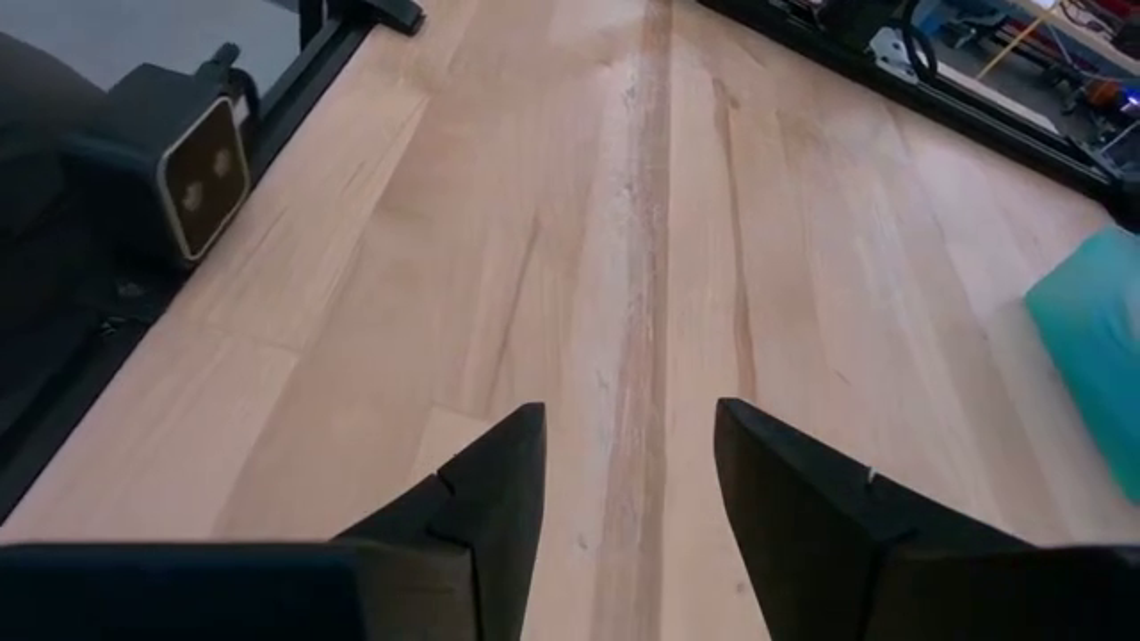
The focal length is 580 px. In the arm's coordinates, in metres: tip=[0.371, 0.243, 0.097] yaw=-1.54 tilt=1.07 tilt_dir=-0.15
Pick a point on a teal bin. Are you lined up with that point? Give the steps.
Teal bin: pixel (1082, 301)
Going straight down, the gripper lands at: (504, 571)
Offset right in the image ≈ 0.378 m
Offset up in the image ≈ 0.200 m
Image right, in the arm's axes = (cos(yaw), sin(yaw)) = (cos(-1.54), sin(-1.54)) = (0.031, -1.000)
Image up, in the arm's axes = (-sin(yaw), cos(yaw)) = (1.000, 0.031)
Move = offset right · image right + offset up · image up = 0.378 · (0.031, -1.000) + 0.200 · (1.000, 0.031) = (0.212, -0.372) m
New position = tip + move = (0.371, 0.243) + (0.212, -0.372) = (0.583, -0.129) m
Length of the move = √(0.212² + (-0.372)²) = 0.428 m
Lined up (within 0.02 m)? 0.428 ≥ 0.02, so no
